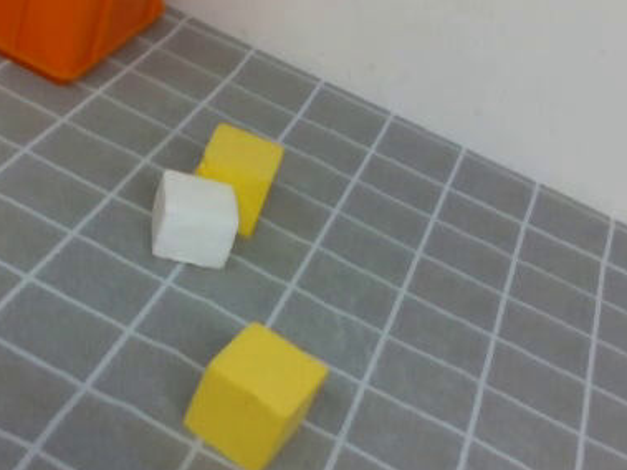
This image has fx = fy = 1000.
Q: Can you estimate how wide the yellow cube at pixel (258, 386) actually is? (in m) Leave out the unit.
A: 0.039
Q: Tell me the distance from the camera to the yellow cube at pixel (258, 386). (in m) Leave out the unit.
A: 0.361
